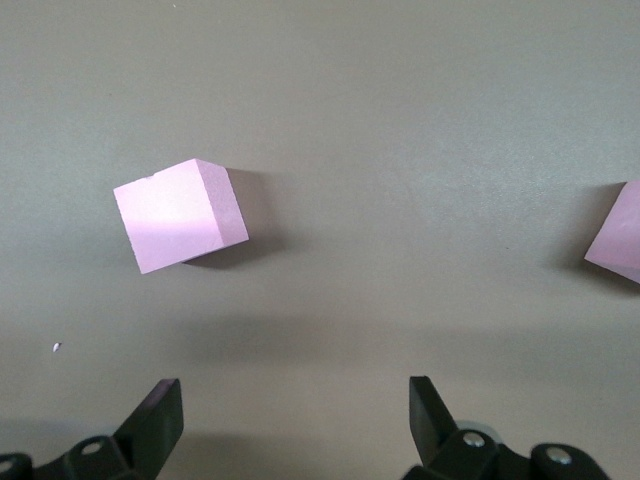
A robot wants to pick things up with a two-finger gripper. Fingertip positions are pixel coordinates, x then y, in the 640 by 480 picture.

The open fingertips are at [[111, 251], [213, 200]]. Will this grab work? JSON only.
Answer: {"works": false, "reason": "finger_hits_object"}

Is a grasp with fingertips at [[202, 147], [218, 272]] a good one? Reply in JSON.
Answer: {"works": true}

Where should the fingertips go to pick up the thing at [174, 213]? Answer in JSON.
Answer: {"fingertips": [[166, 161], [208, 272]]}

